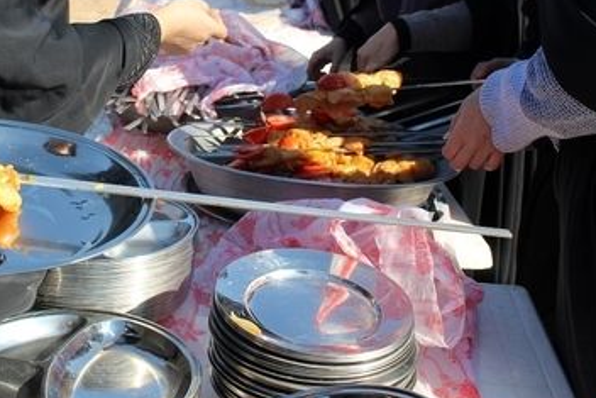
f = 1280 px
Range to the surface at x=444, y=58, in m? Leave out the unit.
2.034

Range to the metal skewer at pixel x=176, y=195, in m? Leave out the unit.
1.048

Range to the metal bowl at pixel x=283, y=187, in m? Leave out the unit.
1.473

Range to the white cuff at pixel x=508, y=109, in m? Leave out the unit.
1.312

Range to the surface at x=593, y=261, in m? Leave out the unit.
1.318

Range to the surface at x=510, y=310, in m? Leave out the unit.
1.313

